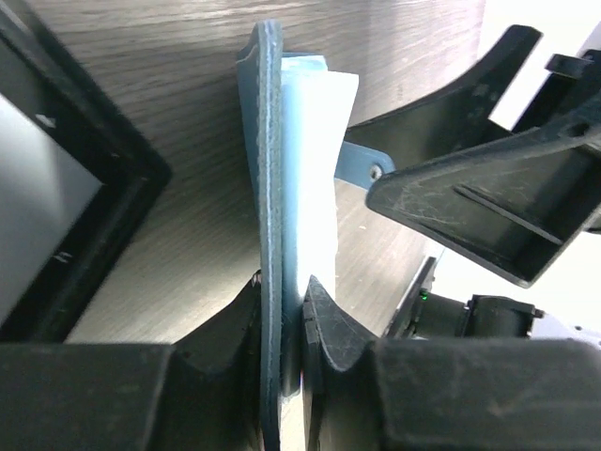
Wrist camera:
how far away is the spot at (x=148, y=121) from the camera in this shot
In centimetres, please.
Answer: 12.4 cm
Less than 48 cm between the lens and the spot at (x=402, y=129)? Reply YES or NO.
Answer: YES
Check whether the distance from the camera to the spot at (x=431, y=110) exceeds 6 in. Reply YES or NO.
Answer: YES
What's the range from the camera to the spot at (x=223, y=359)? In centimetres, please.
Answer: 6.9 cm
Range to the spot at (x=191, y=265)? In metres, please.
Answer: 0.156 m
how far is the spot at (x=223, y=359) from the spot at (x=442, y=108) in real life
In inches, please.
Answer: 8.1 in
